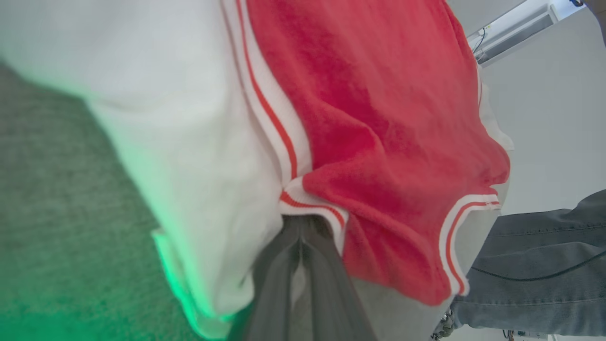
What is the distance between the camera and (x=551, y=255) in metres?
0.581

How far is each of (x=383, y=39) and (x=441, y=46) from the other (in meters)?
0.106

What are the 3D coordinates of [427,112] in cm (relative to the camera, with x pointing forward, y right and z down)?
(17.7, 9.6, -5.3)

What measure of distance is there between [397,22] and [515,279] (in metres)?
0.767

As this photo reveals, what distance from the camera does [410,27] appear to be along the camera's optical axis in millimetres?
194

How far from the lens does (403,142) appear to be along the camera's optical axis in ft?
0.496

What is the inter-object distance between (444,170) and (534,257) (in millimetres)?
721

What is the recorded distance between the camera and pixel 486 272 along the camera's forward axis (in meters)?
0.668

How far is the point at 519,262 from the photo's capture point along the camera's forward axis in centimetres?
62.9

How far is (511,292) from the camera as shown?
59.6cm

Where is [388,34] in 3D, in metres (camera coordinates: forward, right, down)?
(0.167, 0.062, -0.108)

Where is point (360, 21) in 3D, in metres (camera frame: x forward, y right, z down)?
(0.149, 0.038, -0.105)

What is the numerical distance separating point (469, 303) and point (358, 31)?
32.33 inches

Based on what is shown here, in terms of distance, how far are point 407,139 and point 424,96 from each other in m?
0.053

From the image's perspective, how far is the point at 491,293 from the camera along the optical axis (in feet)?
2.057

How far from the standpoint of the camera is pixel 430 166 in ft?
0.543

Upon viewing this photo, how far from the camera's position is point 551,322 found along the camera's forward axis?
0.526 m
